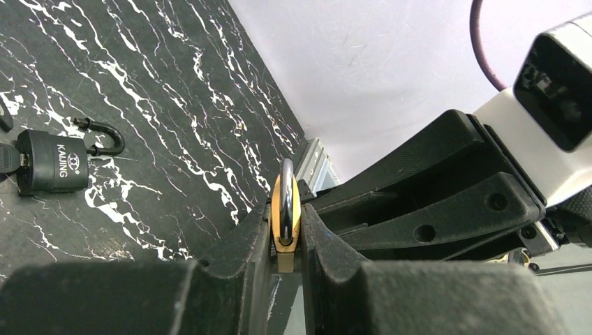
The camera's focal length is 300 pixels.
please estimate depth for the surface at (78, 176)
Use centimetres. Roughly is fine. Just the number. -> 29
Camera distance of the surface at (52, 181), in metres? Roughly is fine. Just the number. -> 0.27
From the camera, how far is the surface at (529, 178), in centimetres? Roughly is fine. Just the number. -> 13
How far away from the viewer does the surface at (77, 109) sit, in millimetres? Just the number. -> 330
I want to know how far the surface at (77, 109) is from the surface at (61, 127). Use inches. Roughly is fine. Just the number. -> 1
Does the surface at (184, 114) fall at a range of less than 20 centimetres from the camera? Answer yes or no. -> no
